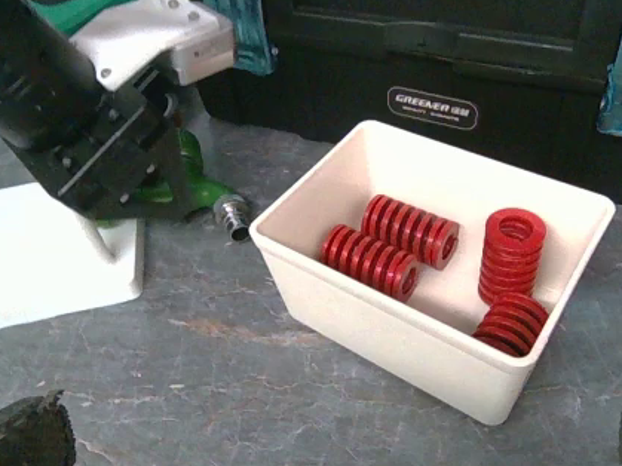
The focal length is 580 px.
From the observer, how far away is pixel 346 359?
0.308 metres

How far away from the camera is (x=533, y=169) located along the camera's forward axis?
1.200ft

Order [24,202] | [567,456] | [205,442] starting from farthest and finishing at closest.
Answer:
[24,202]
[205,442]
[567,456]

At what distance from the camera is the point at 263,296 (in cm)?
34.4

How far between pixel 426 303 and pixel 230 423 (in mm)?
123

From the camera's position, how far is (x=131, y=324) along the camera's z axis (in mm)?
341

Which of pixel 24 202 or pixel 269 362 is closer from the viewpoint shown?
pixel 269 362

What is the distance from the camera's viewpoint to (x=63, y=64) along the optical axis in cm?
26.3

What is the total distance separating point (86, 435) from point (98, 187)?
12.6 cm

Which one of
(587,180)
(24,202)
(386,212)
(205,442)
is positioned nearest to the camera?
(205,442)

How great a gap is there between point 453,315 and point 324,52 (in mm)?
183

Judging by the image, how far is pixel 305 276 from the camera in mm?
274

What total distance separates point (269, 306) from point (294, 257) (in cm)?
7.8

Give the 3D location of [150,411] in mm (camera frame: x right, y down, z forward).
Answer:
(-82, 92, 300)

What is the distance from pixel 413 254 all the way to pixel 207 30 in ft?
0.528

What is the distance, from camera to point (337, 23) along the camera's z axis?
1.128ft

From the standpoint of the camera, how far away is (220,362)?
31.6 centimetres

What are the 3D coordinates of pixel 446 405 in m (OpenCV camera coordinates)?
(0.067, 0.085, 0.283)

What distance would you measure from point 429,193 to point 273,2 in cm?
15.3

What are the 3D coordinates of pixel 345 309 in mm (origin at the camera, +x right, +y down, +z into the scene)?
(16, 36, 273)

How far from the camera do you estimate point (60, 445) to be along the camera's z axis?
3.77 inches

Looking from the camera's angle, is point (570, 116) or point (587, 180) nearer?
point (570, 116)

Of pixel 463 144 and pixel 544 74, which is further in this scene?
pixel 463 144
